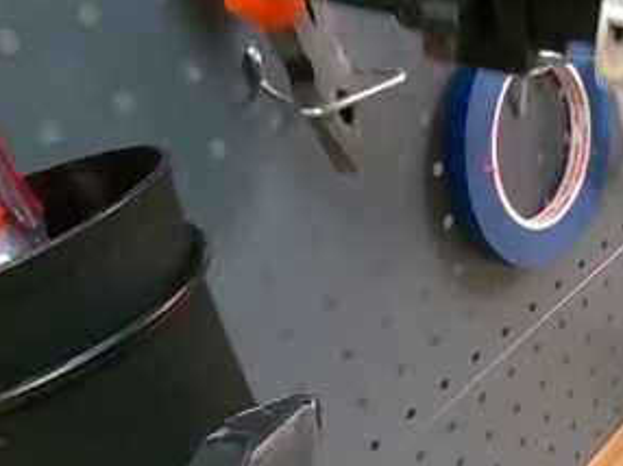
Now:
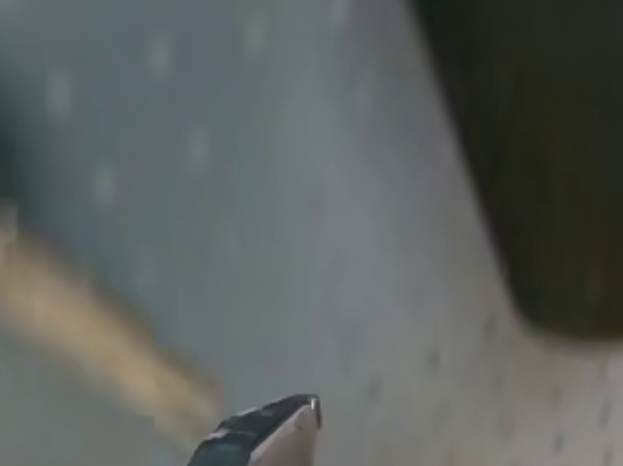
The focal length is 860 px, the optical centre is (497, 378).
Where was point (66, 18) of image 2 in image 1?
out of view
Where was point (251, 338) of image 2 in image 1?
out of view
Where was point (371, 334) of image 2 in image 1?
out of view
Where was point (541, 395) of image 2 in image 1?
out of view
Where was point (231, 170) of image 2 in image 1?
out of view
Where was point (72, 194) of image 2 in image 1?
out of view
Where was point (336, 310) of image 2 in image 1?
out of view
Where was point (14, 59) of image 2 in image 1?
out of view
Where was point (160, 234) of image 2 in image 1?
out of view
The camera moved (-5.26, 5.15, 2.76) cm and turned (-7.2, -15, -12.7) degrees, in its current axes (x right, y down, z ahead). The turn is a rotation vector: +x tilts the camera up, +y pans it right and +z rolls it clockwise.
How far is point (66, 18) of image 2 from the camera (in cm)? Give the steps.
Same point in image 1: out of view, so can't triangulate
Estimated depth ≈ 18.9 cm
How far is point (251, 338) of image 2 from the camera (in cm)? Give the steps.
Same point in image 1: out of view, so can't triangulate
Estimated depth ≈ 25.3 cm
